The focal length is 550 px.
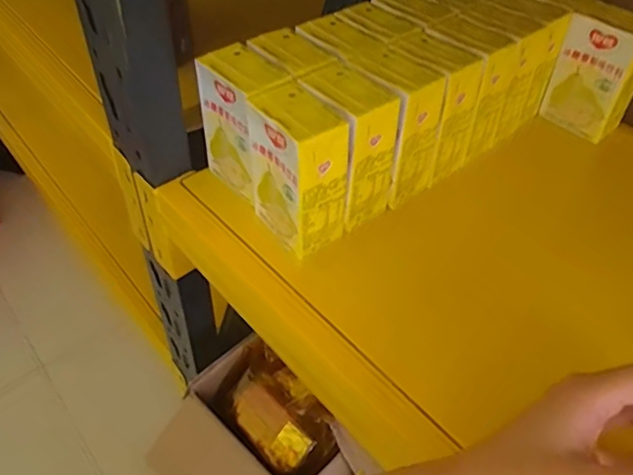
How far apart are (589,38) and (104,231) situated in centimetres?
130.2

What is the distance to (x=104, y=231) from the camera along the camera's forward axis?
148.3 centimetres

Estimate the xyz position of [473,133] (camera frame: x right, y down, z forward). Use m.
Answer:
(0.132, -0.087, 0.463)

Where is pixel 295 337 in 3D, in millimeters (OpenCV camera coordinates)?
(-23, 104, 580)

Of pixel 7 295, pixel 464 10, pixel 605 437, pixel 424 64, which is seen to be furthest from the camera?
pixel 7 295

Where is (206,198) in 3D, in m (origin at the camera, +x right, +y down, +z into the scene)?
(-0.099, -0.035, 0.489)

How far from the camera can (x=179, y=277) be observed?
21.33 inches

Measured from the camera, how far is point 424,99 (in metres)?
0.39

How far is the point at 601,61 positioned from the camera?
1.568 feet

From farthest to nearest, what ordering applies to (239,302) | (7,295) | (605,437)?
1. (7,295)
2. (239,302)
3. (605,437)

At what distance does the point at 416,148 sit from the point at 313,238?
0.347ft

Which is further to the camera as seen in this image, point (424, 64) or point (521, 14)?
point (521, 14)

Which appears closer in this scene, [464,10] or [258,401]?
[464,10]

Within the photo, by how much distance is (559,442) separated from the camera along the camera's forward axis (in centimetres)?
25.1

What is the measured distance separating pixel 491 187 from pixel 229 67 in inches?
12.57

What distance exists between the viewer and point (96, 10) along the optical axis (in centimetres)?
38.0

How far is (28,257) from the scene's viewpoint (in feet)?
4.65

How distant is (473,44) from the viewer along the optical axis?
430 millimetres

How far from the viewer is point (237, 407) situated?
0.57 m

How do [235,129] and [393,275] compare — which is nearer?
[235,129]

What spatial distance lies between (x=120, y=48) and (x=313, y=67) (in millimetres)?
137

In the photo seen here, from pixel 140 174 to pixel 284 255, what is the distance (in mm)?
161

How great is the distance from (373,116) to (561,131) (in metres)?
0.28
